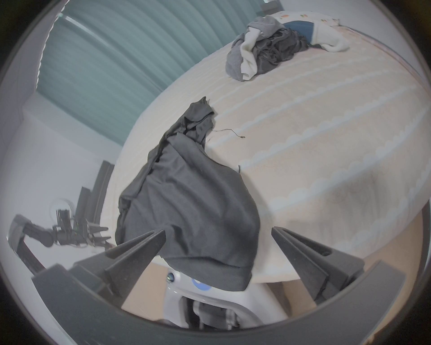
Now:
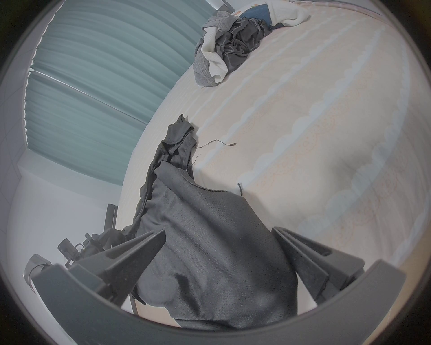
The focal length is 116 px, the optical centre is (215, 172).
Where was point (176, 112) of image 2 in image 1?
[198, 91]
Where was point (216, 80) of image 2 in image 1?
[244, 77]
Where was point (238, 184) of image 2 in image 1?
[238, 165]
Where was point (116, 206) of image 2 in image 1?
[111, 164]
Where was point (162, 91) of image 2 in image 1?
[186, 62]
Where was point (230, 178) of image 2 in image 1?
[234, 160]
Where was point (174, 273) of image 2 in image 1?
[170, 224]
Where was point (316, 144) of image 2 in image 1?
[297, 155]
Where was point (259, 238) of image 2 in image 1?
[243, 200]
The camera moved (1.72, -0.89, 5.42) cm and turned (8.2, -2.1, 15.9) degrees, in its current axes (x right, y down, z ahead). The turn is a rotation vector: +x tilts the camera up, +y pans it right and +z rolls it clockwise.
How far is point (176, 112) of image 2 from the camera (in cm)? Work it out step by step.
Match in image 1: (198, 91)
Lens distortion: too large to triangulate
Depth by eye ≈ 41.4 cm
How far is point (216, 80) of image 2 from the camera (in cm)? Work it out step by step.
Match in image 1: (244, 77)
Lens distortion: too large to triangulate
Depth by eye ≈ 24.6 cm
